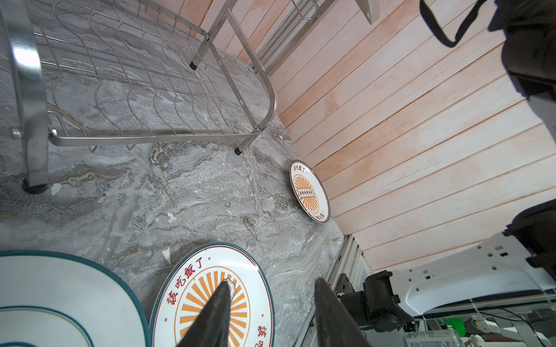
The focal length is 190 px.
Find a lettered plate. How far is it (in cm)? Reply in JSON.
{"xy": [307, 187], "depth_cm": 61.2}
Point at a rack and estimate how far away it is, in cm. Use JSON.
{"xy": [114, 81], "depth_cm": 30.0}
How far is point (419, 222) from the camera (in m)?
0.620
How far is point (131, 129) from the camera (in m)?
0.286
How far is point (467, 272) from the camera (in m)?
0.302
